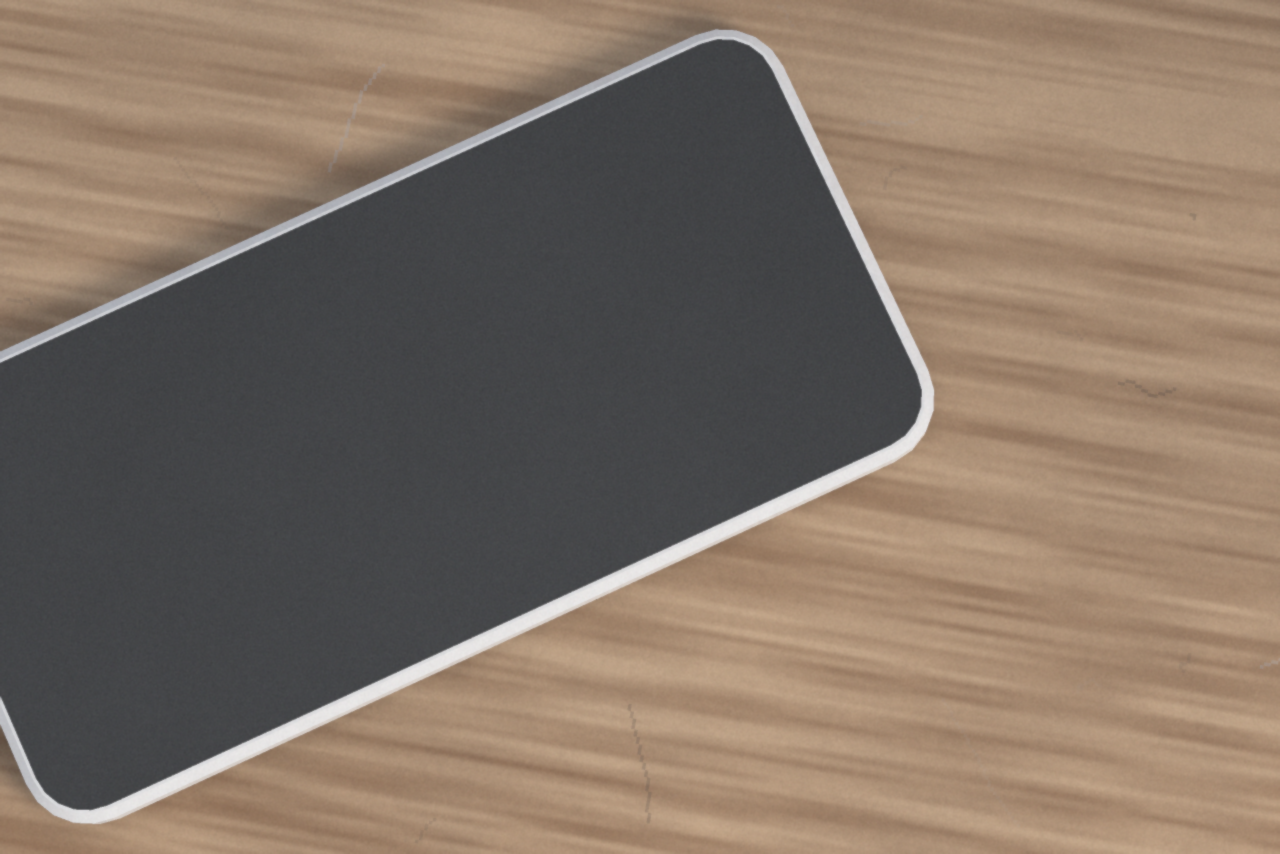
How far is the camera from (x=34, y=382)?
57.0cm

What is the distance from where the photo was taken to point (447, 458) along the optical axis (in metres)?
0.57

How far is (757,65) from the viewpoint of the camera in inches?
22.58

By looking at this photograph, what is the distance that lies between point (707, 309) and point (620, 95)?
0.04 m

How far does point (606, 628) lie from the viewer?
57.0 centimetres

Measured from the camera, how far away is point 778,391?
22.29 inches

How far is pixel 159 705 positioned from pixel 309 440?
0.158 feet

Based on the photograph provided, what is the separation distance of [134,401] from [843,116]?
4.87 inches

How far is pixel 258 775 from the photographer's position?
0.57m

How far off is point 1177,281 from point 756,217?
0.07m

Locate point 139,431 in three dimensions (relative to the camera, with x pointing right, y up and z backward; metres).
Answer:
(-0.080, -0.001, -0.568)

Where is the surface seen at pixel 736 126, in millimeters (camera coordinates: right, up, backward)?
(16, 48, -572)

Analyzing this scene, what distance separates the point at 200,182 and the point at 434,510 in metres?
0.07

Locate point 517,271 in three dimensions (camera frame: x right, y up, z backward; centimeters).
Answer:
(-2.0, 2.5, -57.0)

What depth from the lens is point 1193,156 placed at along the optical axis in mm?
578

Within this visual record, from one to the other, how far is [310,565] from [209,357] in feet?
0.12

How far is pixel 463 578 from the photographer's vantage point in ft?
1.85

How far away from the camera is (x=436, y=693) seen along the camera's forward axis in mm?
570
